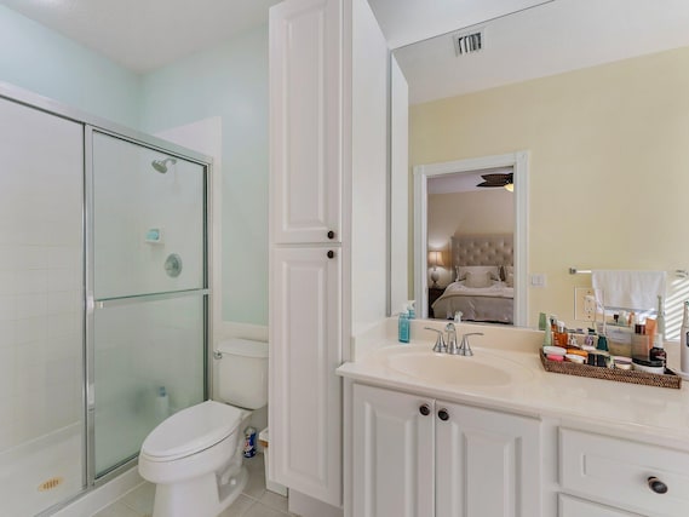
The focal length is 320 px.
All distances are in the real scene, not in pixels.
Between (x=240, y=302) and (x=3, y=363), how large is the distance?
135 centimetres

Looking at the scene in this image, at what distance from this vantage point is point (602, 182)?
1.22 m

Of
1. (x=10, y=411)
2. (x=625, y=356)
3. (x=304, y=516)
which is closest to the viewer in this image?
(x=625, y=356)

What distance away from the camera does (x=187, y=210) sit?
2058mm

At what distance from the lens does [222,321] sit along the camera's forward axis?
2060 millimetres

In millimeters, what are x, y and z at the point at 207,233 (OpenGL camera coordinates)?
(-913, 169, -2086)

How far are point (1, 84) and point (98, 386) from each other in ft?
4.76

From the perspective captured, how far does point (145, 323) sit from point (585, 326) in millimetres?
2222

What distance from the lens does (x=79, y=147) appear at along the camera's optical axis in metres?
1.53

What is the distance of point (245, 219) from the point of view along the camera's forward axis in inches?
78.0

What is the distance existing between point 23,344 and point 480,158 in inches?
105

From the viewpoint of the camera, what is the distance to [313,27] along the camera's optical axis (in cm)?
123

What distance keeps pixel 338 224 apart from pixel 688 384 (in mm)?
1212

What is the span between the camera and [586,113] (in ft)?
4.08

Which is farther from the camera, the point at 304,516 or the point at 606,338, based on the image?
the point at 304,516

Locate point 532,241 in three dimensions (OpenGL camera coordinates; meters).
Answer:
(0.75, 0.07, -1.33)

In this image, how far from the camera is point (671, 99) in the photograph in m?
1.15

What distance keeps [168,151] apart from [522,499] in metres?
2.28

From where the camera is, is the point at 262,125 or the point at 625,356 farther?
the point at 262,125

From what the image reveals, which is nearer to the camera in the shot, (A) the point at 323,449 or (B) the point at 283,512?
(A) the point at 323,449

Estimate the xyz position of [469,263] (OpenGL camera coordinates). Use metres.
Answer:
(0.55, -0.02, -1.44)

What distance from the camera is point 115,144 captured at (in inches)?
65.7

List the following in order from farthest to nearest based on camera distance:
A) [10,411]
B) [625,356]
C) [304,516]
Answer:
[10,411] > [304,516] > [625,356]
